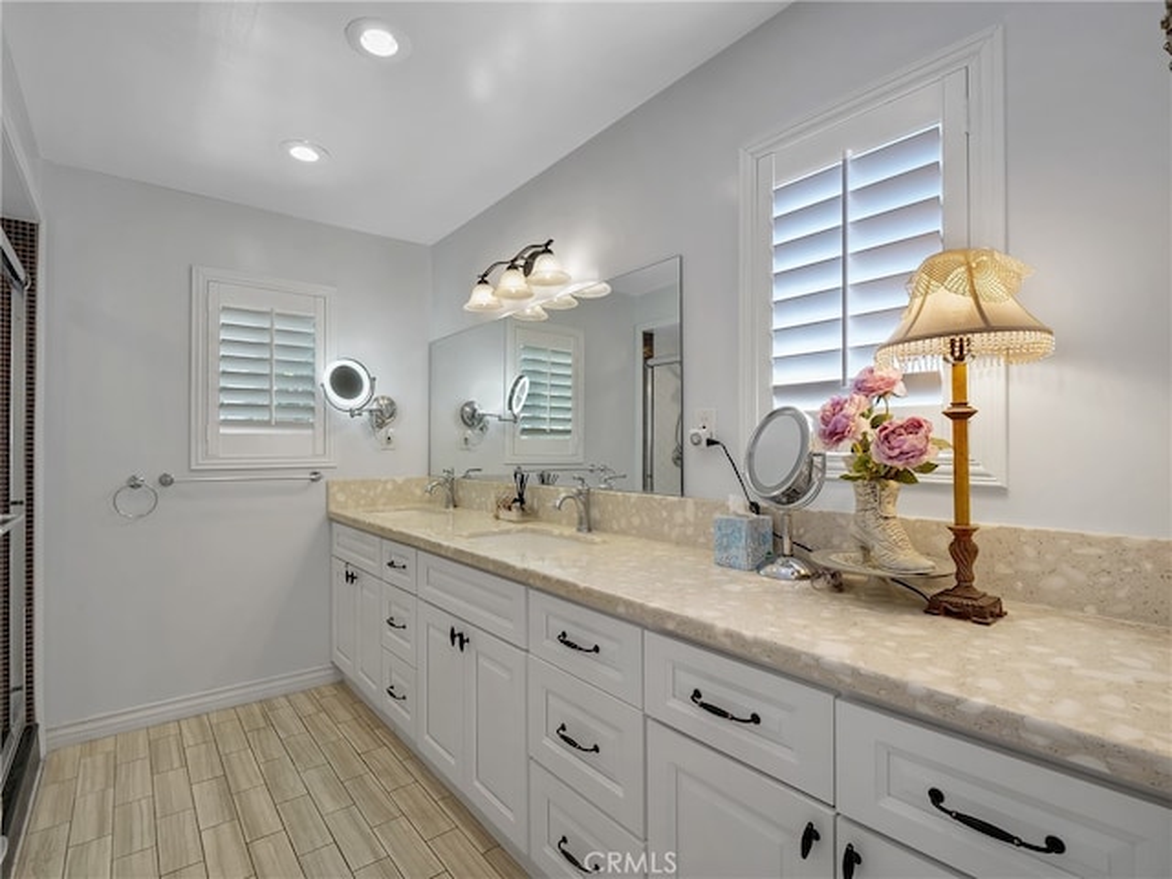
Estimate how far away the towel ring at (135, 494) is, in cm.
243.9
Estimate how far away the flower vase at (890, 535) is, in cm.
121.2
